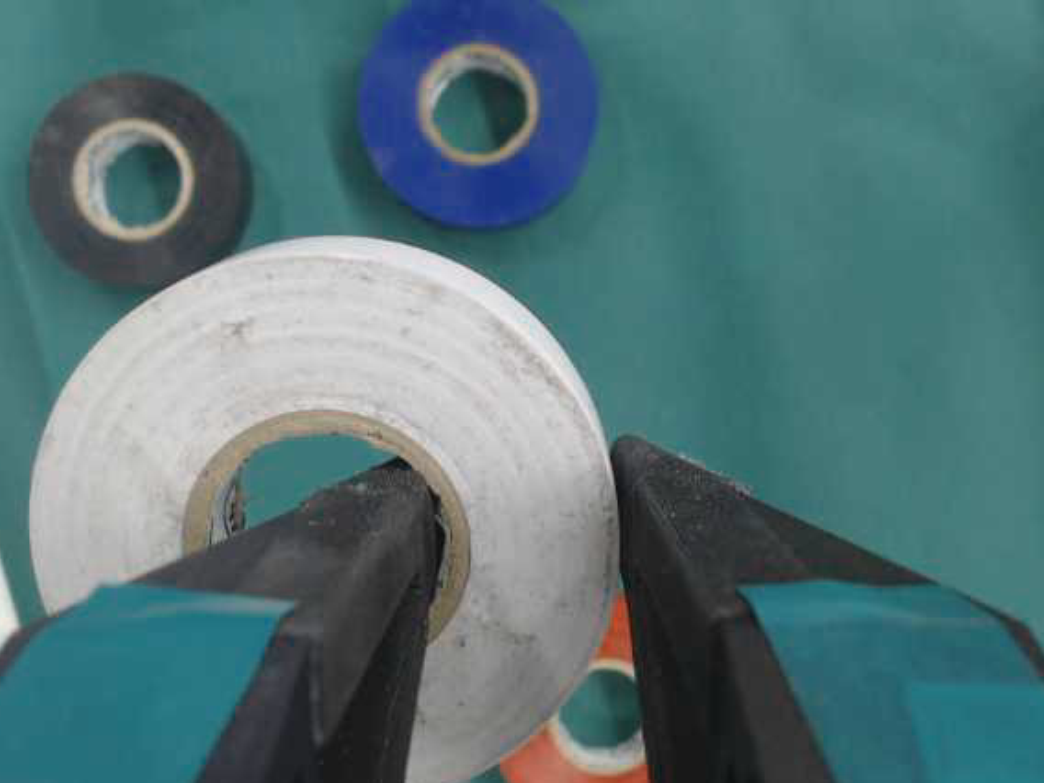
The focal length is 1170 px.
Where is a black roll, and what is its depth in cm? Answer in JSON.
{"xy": [111, 114], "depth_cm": 36.8}
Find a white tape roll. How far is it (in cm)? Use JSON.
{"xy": [379, 340], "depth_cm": 14.0}
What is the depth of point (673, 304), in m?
0.387
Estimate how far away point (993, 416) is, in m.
0.386
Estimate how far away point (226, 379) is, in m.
0.141
